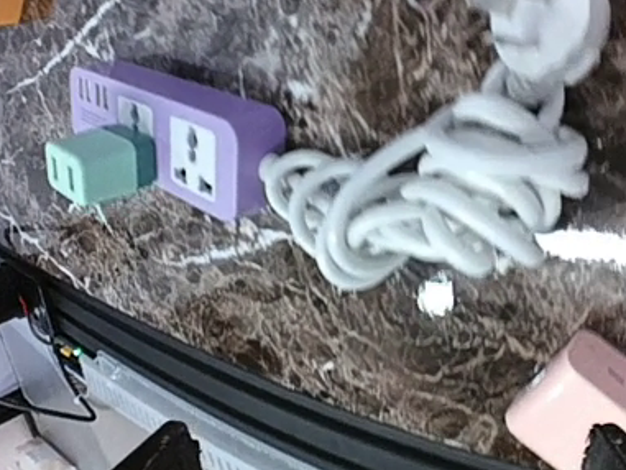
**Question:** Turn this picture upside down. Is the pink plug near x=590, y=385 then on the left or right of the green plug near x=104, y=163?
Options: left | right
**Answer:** left

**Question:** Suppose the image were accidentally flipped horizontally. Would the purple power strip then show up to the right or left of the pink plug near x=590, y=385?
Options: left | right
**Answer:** right

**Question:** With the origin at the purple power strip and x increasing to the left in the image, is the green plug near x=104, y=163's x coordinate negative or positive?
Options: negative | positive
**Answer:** positive

